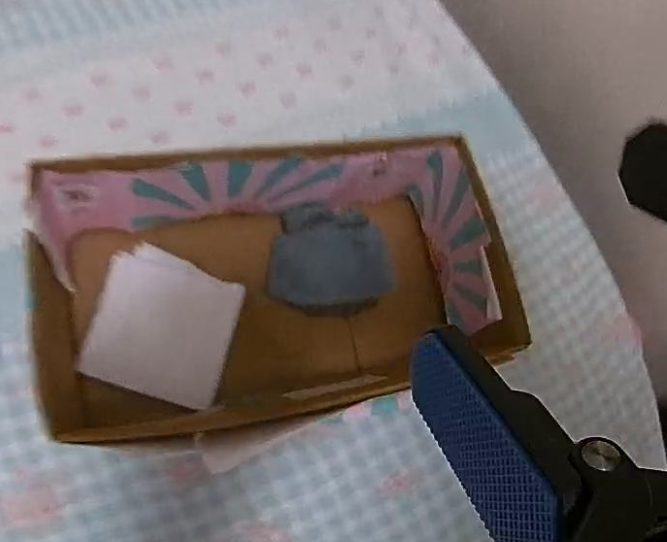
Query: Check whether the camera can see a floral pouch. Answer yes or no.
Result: no
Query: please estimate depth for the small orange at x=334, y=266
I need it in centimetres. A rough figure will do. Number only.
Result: not found
